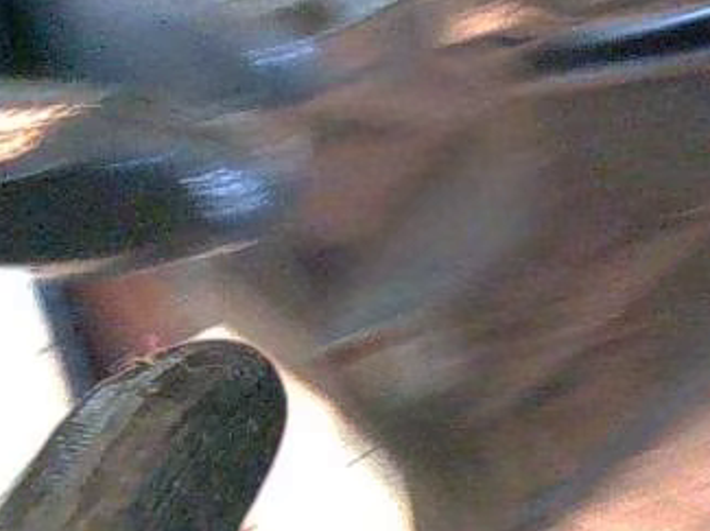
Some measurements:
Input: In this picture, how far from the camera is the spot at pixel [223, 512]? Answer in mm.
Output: around 83mm
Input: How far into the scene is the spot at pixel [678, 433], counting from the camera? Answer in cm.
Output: around 15.1cm
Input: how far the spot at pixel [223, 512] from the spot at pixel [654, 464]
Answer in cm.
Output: around 9.1cm
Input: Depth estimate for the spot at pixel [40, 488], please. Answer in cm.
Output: around 7.0cm
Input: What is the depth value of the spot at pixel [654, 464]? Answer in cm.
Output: around 14.7cm
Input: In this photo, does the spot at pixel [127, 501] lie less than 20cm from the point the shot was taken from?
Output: yes
